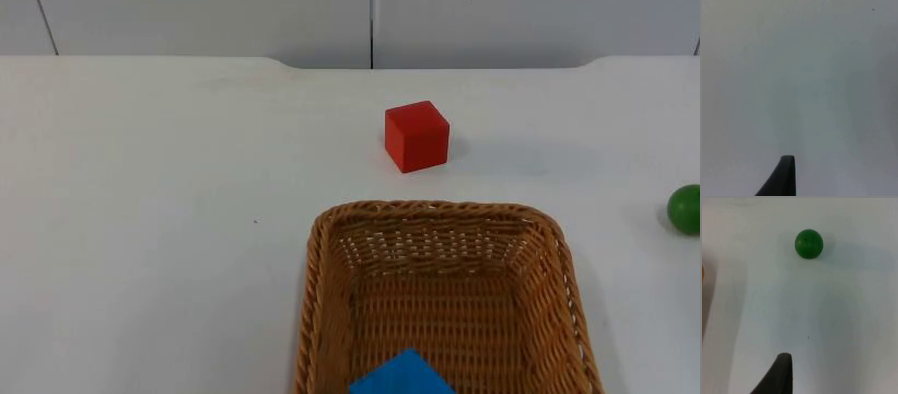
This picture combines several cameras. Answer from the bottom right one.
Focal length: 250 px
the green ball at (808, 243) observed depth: 371mm.
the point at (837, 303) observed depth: 380mm.
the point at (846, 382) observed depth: 346mm.
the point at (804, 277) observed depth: 394mm.
